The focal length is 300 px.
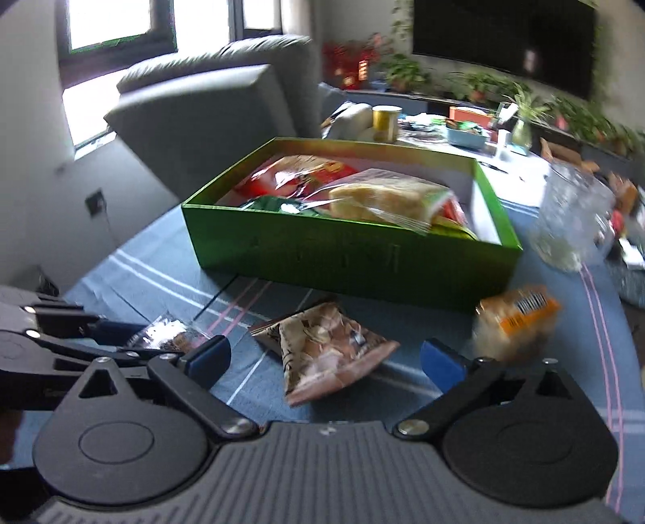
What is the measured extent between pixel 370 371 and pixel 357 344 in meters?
0.020

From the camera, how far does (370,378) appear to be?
0.598 feet

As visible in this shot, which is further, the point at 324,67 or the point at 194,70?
the point at 324,67

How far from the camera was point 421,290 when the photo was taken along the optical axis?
21.8 centimetres

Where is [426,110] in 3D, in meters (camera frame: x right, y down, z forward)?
(0.770, -1.194, 1.967)

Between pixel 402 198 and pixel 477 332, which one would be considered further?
pixel 402 198

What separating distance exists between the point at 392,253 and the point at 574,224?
20.5 centimetres

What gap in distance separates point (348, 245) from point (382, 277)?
37mm

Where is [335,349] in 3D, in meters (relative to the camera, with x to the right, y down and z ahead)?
(0.006, 0.051, 0.180)

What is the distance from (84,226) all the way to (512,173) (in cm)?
147.0

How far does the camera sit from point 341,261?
22.3 cm

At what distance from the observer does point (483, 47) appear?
1.595m

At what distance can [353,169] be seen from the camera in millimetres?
340

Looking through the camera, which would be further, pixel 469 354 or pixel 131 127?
pixel 131 127

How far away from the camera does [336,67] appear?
78.94 inches

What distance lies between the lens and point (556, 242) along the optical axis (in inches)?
9.69

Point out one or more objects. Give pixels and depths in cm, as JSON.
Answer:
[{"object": "brown snack bag", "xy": [323, 355], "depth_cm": 17.7}, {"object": "orange-labelled bread pack", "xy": [516, 323], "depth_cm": 15.6}]

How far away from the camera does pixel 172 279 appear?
0.860 ft
